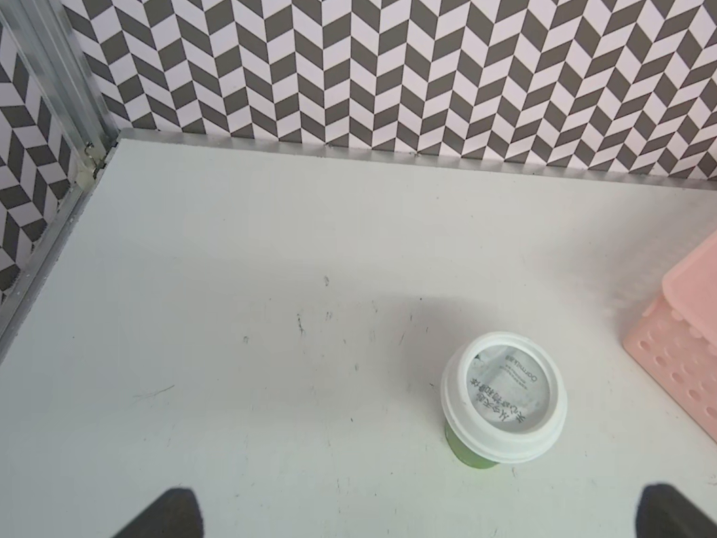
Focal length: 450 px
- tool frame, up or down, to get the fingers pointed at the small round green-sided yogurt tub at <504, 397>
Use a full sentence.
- In the gripper frame, the vertical direction toward the small round green-sided yogurt tub at <504, 397> is down.
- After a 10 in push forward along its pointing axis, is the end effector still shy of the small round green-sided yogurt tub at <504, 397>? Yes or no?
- No.
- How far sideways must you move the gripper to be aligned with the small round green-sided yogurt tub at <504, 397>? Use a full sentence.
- Relative to the jaws, the side-to-side position of the small round green-sided yogurt tub at <504, 397> is 6.5 cm right.
